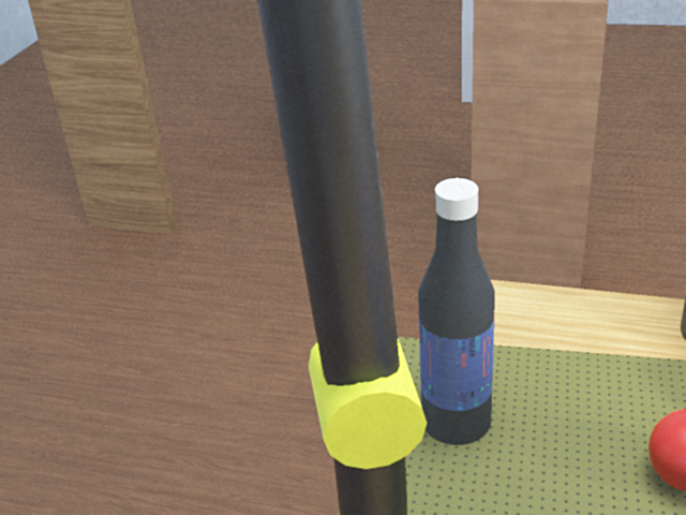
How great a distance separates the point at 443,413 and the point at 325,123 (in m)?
0.383

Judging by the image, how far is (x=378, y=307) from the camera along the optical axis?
0.494 metres

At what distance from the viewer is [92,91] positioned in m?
2.492

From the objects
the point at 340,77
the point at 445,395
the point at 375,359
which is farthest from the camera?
the point at 445,395

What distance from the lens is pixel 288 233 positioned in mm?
2674

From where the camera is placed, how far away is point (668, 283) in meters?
2.347

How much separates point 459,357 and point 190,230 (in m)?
2.101

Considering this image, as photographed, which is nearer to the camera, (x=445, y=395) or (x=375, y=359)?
(x=375, y=359)

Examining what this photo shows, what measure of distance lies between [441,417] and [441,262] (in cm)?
14.7

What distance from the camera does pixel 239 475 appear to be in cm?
190.9

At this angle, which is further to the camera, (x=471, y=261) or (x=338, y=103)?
(x=471, y=261)

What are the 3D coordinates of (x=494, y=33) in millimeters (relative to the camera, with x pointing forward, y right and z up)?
(1796, 301, 443)

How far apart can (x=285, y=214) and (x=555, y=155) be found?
106.3cm

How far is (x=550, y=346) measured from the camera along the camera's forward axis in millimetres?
860

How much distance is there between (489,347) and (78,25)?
1.976 meters

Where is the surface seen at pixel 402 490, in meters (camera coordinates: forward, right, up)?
(0.587, 0.039, -0.151)

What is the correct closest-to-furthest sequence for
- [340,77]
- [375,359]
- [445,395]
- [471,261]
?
[340,77] → [375,359] → [471,261] → [445,395]

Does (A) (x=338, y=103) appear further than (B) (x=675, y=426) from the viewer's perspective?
No

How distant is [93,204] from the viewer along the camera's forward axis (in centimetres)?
272.4

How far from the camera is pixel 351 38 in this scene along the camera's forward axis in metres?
0.409

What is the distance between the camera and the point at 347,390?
0.519 meters

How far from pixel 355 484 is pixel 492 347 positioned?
202mm

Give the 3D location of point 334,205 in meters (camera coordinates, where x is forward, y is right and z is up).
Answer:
(0.450, -0.004, 0.026)
